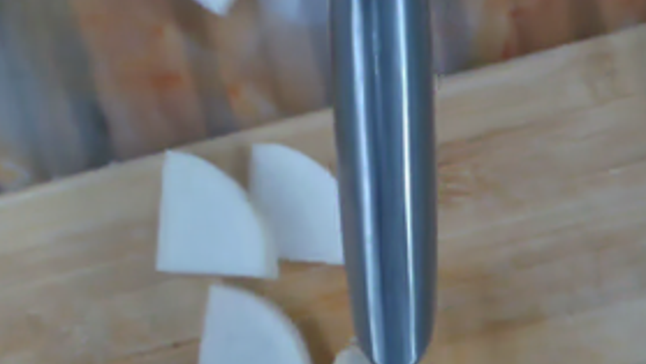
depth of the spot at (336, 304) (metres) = 0.32
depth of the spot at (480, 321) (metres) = 0.32
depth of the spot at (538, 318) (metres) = 0.31
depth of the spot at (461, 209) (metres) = 0.31
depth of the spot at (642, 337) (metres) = 0.31
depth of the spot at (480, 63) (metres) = 0.33
